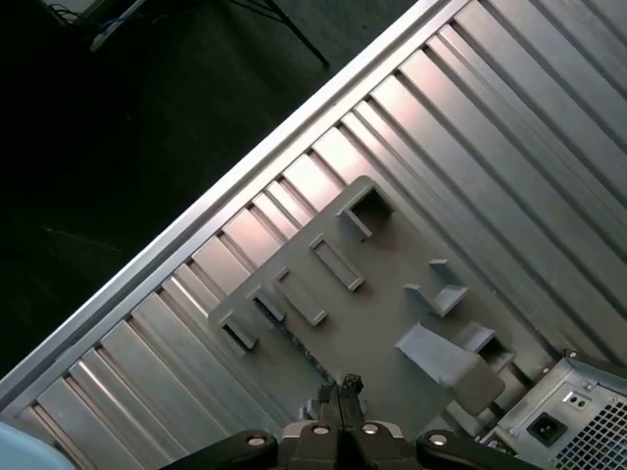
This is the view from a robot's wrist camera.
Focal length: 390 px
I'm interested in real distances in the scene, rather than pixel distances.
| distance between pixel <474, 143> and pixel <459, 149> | 1.6 cm |
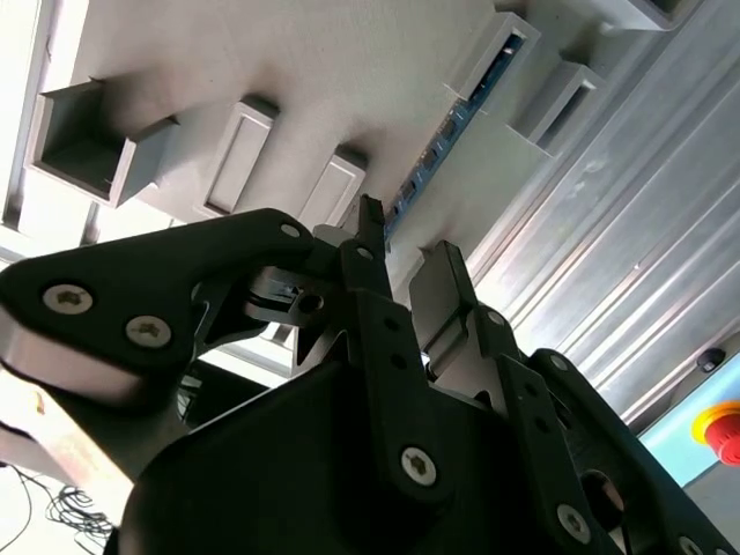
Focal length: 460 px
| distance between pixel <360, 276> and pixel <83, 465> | 6.6 cm |
